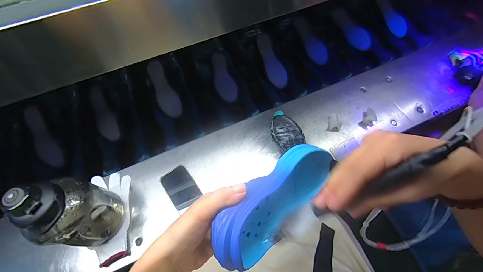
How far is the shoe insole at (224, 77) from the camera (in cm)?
72.8
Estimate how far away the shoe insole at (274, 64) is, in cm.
76.8
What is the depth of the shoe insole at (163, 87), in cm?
71.4
